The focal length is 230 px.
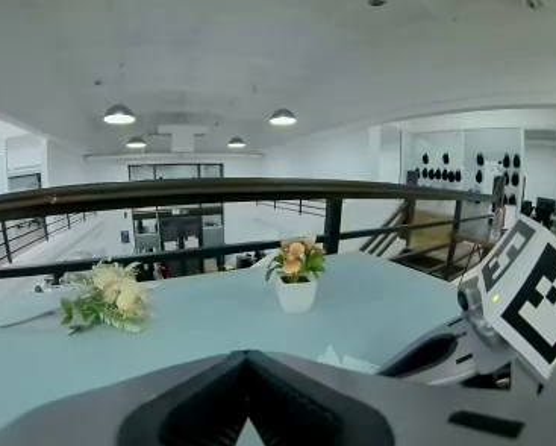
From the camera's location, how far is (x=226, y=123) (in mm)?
5951

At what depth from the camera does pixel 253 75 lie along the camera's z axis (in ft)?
13.875

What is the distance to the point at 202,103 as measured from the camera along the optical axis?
16.658 feet

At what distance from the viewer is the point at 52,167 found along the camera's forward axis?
129.94 inches

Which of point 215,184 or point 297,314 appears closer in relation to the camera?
point 297,314

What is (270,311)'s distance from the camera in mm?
425

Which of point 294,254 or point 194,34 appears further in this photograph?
point 194,34

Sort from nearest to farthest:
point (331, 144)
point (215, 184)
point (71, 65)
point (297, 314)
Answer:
point (297, 314)
point (215, 184)
point (71, 65)
point (331, 144)

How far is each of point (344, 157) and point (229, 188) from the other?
15.396 ft

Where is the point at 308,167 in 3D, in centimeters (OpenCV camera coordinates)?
(76.6, -137.4, 566.9)

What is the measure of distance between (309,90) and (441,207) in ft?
11.883

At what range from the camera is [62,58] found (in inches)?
87.91

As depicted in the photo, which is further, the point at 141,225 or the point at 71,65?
the point at 141,225

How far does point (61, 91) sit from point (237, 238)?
627.2 cm

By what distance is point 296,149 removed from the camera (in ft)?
19.812

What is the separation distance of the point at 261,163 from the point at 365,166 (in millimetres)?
3512

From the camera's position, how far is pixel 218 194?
67.3 cm

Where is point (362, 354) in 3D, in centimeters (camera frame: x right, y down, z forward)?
(13.3, 19.5, 31.2)

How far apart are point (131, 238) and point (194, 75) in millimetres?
4946

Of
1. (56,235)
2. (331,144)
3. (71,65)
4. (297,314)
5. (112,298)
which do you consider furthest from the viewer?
(331,144)

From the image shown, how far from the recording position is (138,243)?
6445 mm

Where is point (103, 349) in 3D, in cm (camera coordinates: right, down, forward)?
(-26.2, 19.6, 25.9)

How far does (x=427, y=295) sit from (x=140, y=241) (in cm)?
763.4
